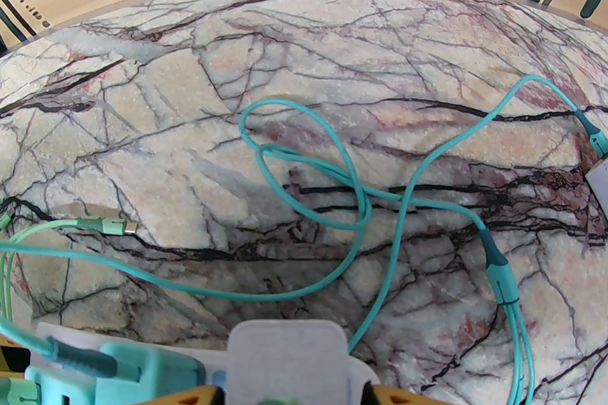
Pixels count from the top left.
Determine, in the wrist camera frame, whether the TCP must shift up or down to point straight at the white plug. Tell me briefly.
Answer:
Shift up.
